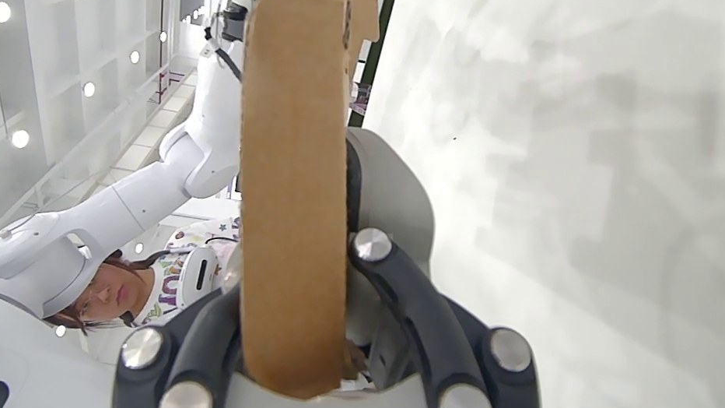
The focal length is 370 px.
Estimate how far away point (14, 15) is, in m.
4.167
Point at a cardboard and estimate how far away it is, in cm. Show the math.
Location: (295, 85)
Opposite edges: (242, 127), (345, 128)
Size in the image = sqrt((345 - 242)^2 + (128 - 127)^2) = 103 px
Real size: about 2.2 cm
Depth = focal length * real size / size in the image = 370 * 2.2 / 103 = 7.9 cm
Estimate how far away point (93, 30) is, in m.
5.392
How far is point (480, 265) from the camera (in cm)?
28.9
